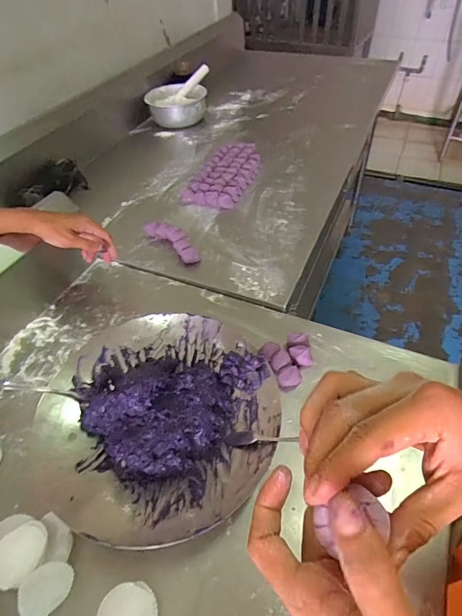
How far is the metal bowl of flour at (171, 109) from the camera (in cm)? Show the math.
Opposite edges: (143, 99), (206, 99)
Real size ≈ 19.6 cm
Apparent size = 206 - 143 = 63 px
Focal length ≈ 380 px
Depth = focal length * real size / apparent size = 380 * 19.6 / 63 = 118.2 cm
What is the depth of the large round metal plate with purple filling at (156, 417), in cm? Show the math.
Opposite edges: (33, 427), (281, 427)
Real size ≈ 33.1 cm
Apparent size = 281 - 33 = 248 px
Depth = focal length * real size / apparent size = 380 * 33.1 / 248 = 50.7 cm
